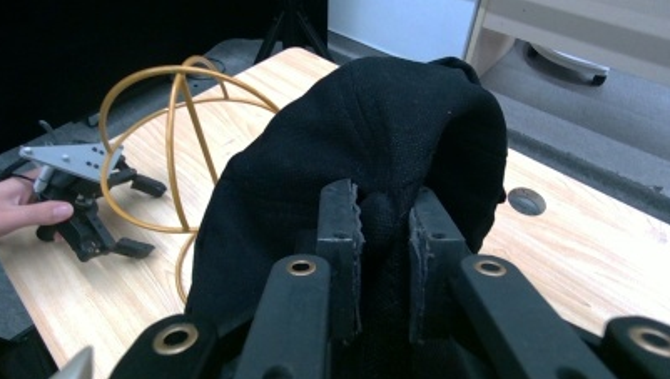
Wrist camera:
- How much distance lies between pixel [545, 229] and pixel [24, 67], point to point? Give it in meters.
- Approximately 1.578 meters.
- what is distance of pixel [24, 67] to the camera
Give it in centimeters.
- Pixel [24, 67] sits about 121.9 centimeters away.
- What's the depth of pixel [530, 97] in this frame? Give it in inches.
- Roughly 65.0 inches.
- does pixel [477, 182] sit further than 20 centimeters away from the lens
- No
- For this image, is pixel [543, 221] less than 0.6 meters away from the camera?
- Yes
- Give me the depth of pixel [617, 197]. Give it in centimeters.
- Pixel [617, 197] sits about 126.0 centimeters away.
